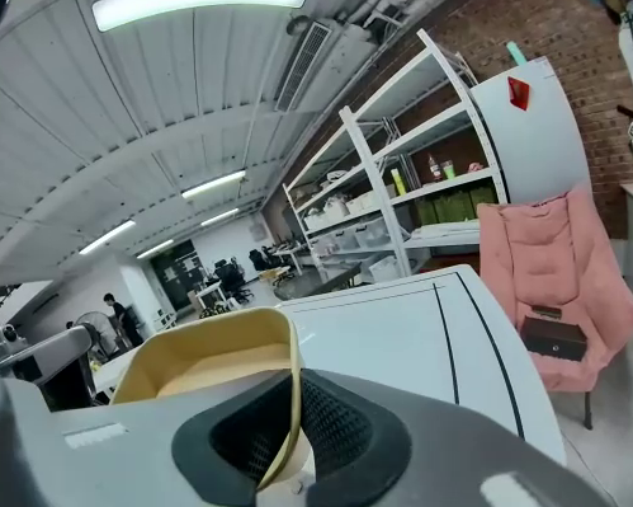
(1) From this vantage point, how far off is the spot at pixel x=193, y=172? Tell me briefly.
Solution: The depth is 3.09 m.
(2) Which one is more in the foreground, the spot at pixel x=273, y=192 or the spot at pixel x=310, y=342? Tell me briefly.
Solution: Should be the spot at pixel x=310, y=342.
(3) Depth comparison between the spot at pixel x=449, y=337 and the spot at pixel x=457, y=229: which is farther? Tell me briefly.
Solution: Farther: the spot at pixel x=457, y=229
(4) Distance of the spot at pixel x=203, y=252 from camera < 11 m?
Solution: Yes
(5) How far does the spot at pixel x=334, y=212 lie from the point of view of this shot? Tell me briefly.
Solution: It's about 2.63 m away.
